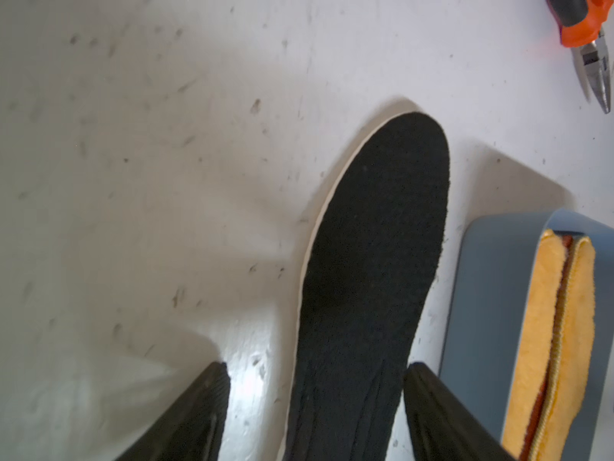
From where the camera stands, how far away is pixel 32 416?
0.08m

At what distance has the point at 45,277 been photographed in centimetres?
7.4

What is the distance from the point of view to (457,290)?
16.3cm

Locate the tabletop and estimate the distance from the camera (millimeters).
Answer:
(110, 179), 78 millimeters

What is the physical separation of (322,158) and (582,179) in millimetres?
303

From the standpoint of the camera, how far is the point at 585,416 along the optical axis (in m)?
0.22

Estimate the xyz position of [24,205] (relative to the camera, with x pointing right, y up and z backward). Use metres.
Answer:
(-0.074, 0.006, -0.071)

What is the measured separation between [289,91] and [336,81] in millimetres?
23

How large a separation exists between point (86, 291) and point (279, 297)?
0.06 metres

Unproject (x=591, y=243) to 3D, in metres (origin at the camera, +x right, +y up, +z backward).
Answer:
(0.250, -0.011, -0.213)

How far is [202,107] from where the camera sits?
0.284ft

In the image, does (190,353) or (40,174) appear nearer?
(40,174)

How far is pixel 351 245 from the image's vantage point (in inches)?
4.59

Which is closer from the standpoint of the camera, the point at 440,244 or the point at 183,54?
the point at 183,54

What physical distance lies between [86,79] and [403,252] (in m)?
0.14

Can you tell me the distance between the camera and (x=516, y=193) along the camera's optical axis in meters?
0.19

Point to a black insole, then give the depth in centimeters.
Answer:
(373,240), 12.1 centimeters

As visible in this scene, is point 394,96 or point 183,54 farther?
point 394,96

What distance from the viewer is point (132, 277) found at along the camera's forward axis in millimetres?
83
